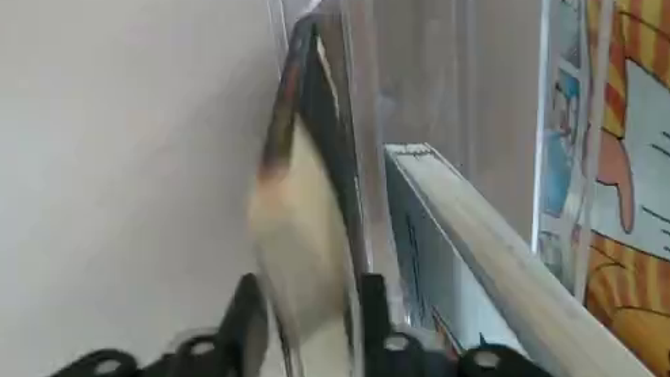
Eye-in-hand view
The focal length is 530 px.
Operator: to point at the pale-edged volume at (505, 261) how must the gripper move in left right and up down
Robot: 6.0 cm to the right, then 0.6 cm up
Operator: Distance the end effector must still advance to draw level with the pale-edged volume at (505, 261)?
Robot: Approximately 1.3 cm
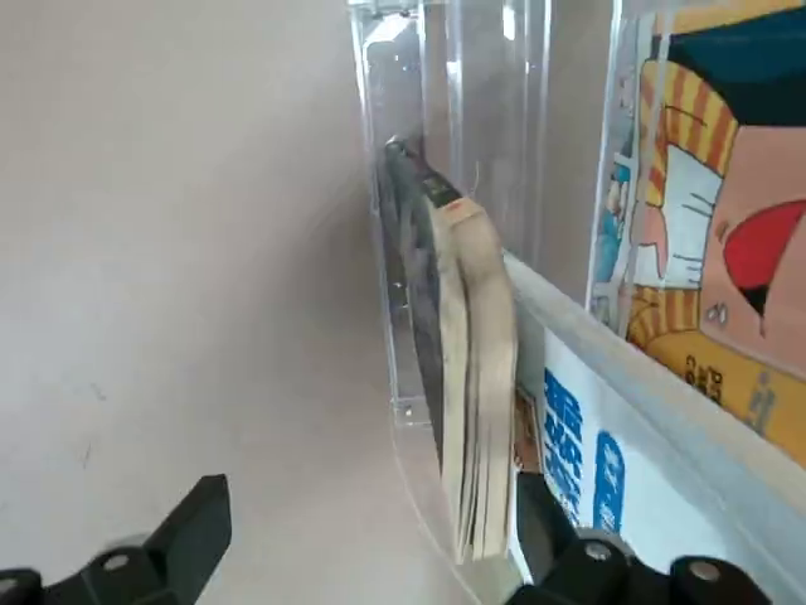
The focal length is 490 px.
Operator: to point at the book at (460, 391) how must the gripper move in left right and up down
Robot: 2.8 cm to the right, then 2.2 cm up
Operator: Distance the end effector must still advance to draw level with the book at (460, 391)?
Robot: Approximately 2.1 cm
